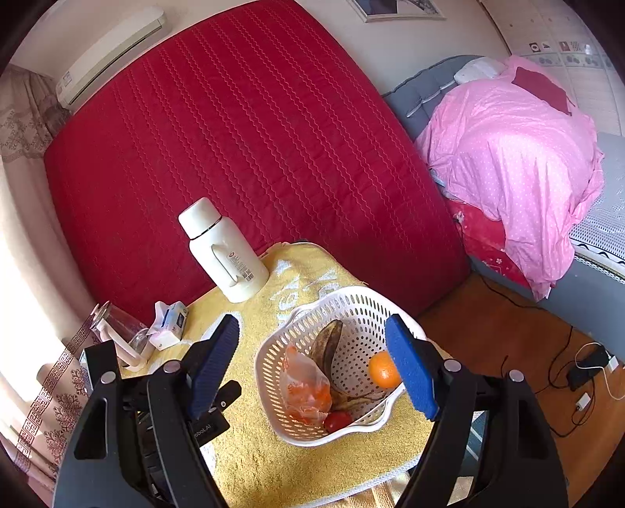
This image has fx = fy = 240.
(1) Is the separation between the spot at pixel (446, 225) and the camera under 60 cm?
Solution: Nope
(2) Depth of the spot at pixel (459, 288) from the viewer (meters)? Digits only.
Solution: 1.057
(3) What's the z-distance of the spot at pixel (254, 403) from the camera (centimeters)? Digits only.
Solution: 28.8
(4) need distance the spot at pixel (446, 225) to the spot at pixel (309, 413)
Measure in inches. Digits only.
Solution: 43.5
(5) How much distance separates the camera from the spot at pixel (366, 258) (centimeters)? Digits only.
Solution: 99.1
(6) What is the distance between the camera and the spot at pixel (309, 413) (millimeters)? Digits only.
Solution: 177
